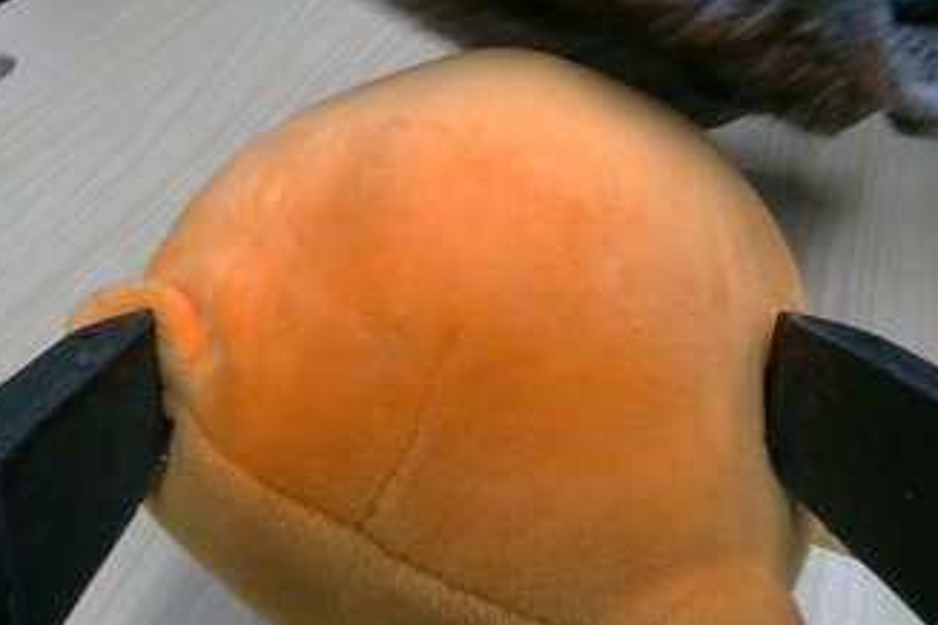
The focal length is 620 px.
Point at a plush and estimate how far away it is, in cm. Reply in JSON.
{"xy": [469, 285], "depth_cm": 7.5}
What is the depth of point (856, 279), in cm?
19.3
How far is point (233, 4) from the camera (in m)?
0.40
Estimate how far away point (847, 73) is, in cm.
12.2
